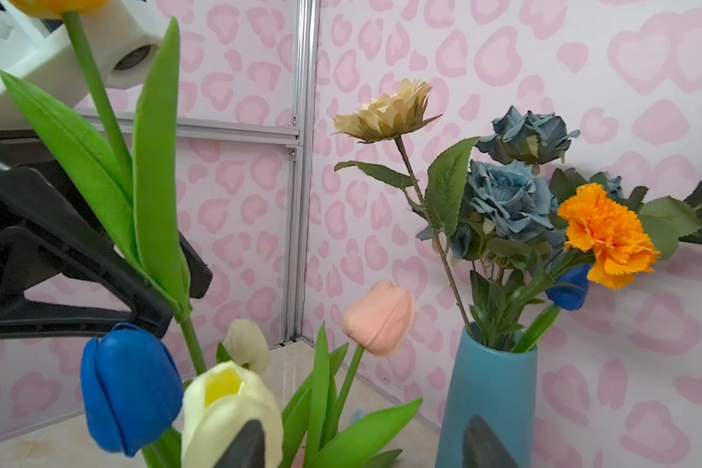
If your gaze crosses the photo side to side and lands on the blue tulip at pixel (131, 379) earlier than the pink tulip at pixel (379, 319), which edge is it heading toward, right or left?
Answer:
right
Subtracting the camera distance of the blue tulip at pixel (131, 379) from that of the pink tulip at pixel (379, 319), is the result positive or negative?
Answer:
positive
Which of the two gets the larger horizontal pixel coordinate, the blue tulip at pixel (131, 379) or the pink tulip at pixel (379, 319)?
Answer:
the pink tulip
In a re-render with exponential distance fog, which would show stronger contrast, the blue tulip at pixel (131, 379) or the pink tulip at pixel (379, 319)?
Answer:
the blue tulip
